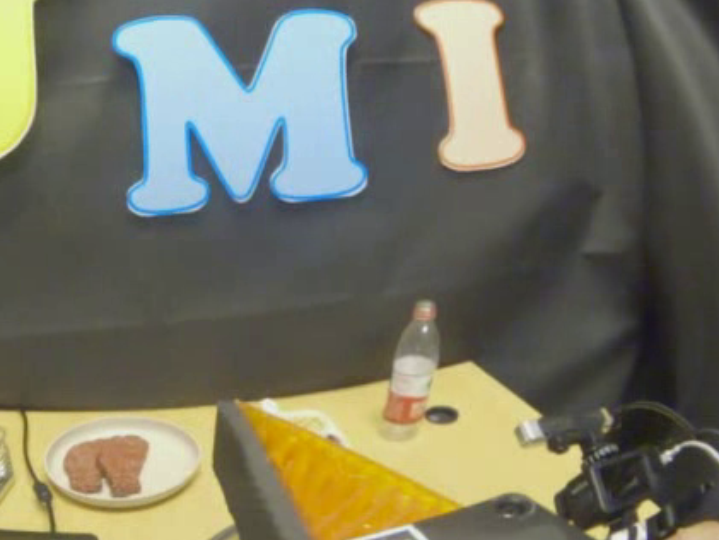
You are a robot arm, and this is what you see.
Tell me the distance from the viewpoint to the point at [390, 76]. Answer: Approximately 88.3 centimetres
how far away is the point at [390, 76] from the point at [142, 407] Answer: Approximately 77.0 centimetres
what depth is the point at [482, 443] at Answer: Approximately 83.4 centimetres
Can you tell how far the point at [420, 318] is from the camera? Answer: Approximately 82.0 centimetres
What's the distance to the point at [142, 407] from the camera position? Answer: Approximately 89.0 centimetres
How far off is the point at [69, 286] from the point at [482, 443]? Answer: Approximately 73.0 centimetres
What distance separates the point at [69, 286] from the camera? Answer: Approximately 76.1 centimetres
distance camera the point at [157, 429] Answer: Approximately 79.8 centimetres
